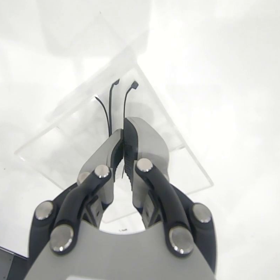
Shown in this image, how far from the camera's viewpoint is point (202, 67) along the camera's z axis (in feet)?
0.353

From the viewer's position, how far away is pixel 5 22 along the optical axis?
83mm

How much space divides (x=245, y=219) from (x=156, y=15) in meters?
0.235

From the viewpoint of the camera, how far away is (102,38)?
0.093 m

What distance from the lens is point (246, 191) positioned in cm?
18.1

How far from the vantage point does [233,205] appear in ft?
0.639

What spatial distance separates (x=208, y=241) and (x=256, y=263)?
29.4 cm

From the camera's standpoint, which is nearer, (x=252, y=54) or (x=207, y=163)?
(x=252, y=54)

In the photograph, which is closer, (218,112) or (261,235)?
(218,112)

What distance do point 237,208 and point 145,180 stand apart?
166mm

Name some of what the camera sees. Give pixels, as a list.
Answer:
- clear square plastic sheet (176,164)
- black plastic zip tie (109,109)

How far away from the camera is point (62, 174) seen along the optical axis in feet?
0.525

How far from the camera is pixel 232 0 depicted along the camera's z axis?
8.8cm

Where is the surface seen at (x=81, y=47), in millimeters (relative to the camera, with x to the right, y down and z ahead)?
(-39, -61, 95)

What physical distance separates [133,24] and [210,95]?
0.073 metres

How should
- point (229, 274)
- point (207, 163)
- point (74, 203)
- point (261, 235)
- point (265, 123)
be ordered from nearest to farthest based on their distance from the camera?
point (74, 203)
point (265, 123)
point (207, 163)
point (261, 235)
point (229, 274)

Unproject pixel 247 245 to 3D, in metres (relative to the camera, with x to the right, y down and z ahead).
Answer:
(0.144, 0.143, 0.246)

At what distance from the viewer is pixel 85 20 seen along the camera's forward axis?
0.087 metres
